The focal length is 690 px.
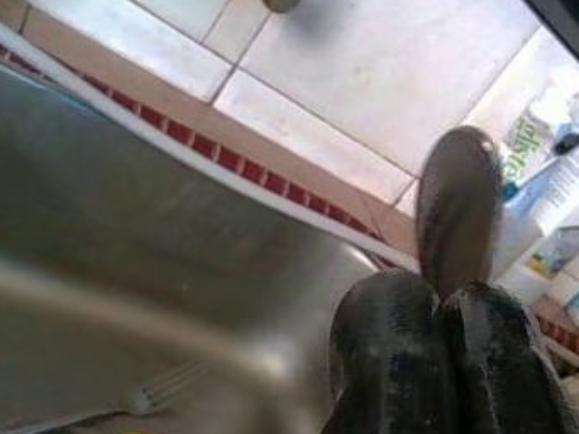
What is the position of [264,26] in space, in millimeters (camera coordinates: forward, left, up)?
(518, 16, 138)

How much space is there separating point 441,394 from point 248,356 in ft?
1.571

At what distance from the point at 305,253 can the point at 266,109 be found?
0.122m

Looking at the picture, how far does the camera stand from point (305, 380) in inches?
21.01

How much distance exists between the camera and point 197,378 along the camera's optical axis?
50.4 centimetres

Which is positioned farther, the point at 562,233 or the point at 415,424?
the point at 562,233

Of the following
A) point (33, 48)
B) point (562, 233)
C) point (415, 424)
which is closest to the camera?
point (415, 424)

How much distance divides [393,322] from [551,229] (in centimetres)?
54.8

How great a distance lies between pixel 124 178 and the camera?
0.457 m

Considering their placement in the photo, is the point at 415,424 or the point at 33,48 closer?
the point at 415,424

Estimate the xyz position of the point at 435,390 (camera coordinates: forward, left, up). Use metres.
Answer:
(0.069, -0.015, -0.018)

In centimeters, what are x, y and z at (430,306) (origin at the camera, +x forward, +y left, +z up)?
(9.0, -1.9, -1.2)

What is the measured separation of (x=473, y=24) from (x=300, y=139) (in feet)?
0.555

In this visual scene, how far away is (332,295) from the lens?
0.524m

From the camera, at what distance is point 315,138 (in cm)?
57.7

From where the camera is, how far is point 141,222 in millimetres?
476

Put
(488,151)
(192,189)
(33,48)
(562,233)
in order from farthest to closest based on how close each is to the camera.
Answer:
(562,233), (192,189), (33,48), (488,151)

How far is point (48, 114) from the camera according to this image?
0.428 metres

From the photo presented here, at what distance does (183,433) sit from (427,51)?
0.348 metres

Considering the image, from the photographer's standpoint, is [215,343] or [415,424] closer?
[415,424]

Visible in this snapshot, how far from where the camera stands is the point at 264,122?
0.559 m

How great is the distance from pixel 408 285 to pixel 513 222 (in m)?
0.472

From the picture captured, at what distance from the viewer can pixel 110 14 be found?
19.43 inches
